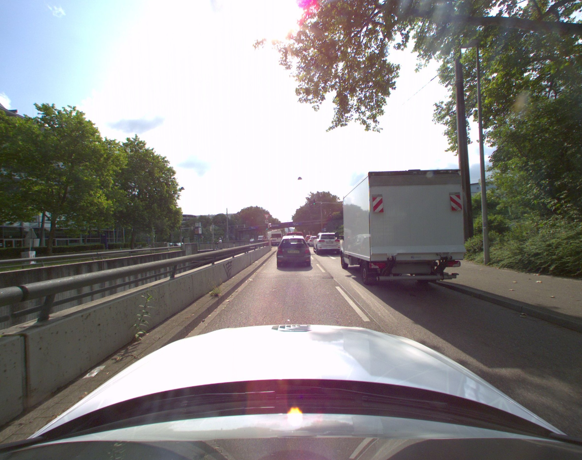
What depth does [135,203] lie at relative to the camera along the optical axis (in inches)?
1493

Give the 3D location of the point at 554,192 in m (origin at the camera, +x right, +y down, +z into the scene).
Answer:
(9.04, -1.25, 8.34)

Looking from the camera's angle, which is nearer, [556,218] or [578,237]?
[578,237]

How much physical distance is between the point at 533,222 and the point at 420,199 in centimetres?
529

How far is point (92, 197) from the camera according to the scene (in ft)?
76.2

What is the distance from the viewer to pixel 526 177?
9.38 metres

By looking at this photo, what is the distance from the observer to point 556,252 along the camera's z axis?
269 inches

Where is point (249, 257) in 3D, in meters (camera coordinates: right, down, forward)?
(-2.08, 1.38, 11.87)

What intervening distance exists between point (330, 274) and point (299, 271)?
1.47 m

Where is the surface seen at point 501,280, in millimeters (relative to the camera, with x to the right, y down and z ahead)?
(5815, 1372, 6661)

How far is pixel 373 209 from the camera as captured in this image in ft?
21.6

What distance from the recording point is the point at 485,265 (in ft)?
29.8

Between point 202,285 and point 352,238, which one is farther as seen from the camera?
point 352,238

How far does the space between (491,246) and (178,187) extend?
40.0 m

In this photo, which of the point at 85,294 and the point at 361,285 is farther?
the point at 85,294

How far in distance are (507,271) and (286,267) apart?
822 cm

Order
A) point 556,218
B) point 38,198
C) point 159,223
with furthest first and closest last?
point 159,223 → point 38,198 → point 556,218

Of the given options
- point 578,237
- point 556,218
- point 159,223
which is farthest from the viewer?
point 159,223

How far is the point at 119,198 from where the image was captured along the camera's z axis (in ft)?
91.0

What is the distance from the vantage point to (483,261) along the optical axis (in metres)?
9.61

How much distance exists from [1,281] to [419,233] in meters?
13.6

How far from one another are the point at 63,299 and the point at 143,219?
83.7ft

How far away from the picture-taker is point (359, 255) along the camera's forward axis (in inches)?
282
